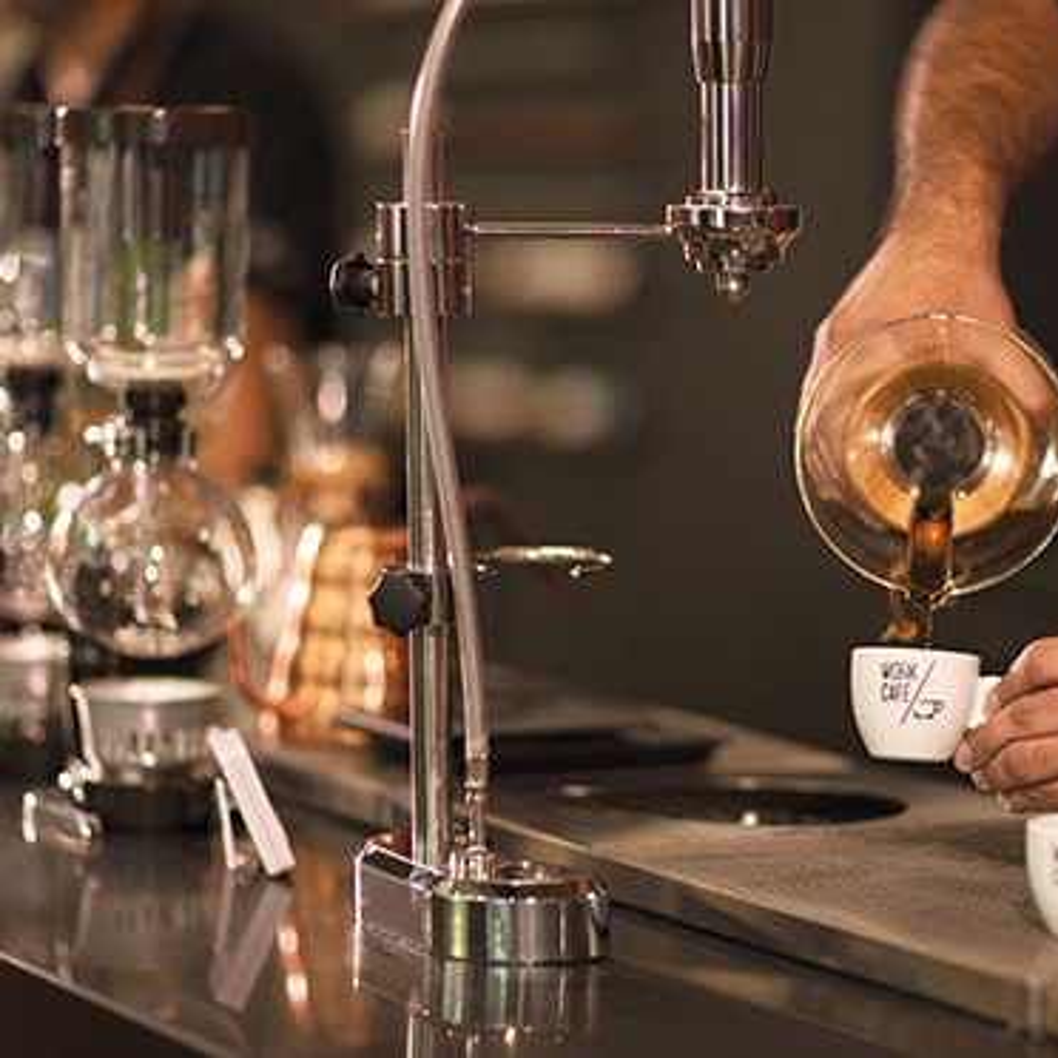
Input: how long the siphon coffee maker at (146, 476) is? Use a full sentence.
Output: The object referred to as the siphon coffee maker at (146, 476) is roughly 0.38 metres long.
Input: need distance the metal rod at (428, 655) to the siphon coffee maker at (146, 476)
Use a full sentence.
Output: Measured in 3D, the distance from the metal rod at (428, 655) to the siphon coffee maker at (146, 476) is 0.31 metres.
